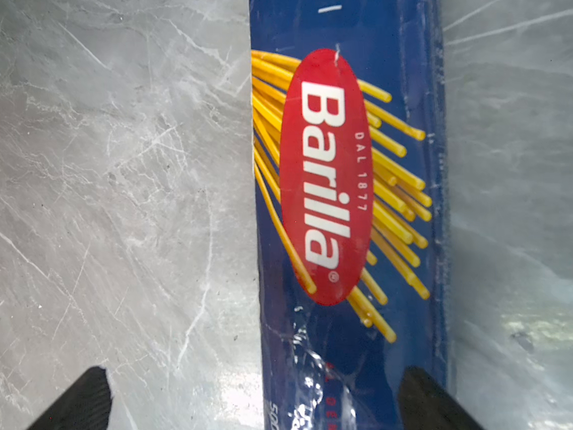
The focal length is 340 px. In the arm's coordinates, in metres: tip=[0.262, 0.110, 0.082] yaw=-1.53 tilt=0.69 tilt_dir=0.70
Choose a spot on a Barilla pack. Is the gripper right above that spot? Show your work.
Barilla pack: pixel (346, 160)
Where the gripper would land: (291, 348)
Offset right in the picture ≈ 0.020 m
Offset up in the picture ≈ 0.061 m
Picture right, in the arm's axes = (cos(yaw), sin(yaw)) = (cos(-1.53), sin(-1.53)) = (0.041, -0.999)
Picture up, in the arm's axes = (-sin(yaw), cos(yaw)) = (0.999, 0.041)
Move = offset right * picture right + offset up * picture up = 0.020 * (0.041, -0.999) + 0.061 * (0.999, 0.041) = (0.062, -0.017) m
New position = tip + move = (0.262, 0.110) + (0.062, -0.017) = (0.324, 0.093) m
Distance to move = sqrt(0.062^2 + (-0.017)^2) = 0.064 m
Lined up (within 0.02 m)? 0.064 >= 0.02, so no
